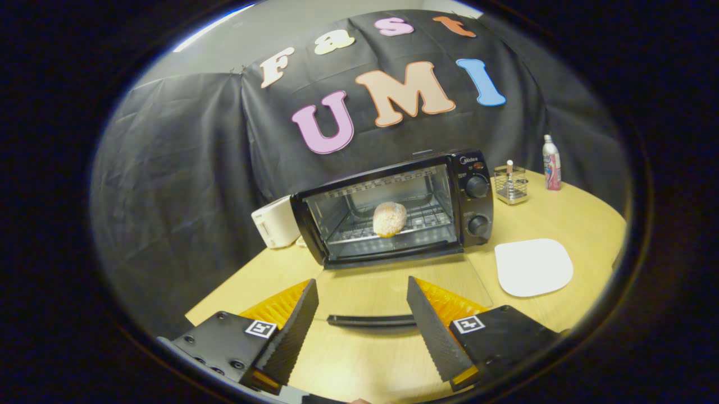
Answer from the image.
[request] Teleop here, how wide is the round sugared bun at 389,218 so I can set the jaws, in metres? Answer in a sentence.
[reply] Edge to edge, the round sugared bun at 389,218 spans 0.055 m.
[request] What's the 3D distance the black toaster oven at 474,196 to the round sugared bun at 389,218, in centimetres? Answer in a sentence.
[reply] The straight-line distance between the black toaster oven at 474,196 and the round sugared bun at 389,218 is 14.2 cm.
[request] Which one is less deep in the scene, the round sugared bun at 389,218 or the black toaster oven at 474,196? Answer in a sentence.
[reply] In the depth comparison of the round sugared bun at 389,218 and the black toaster oven at 474,196, the closer one is the black toaster oven.
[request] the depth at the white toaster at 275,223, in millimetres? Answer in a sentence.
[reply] From the lens, the white toaster at 275,223 is about 555 mm away.
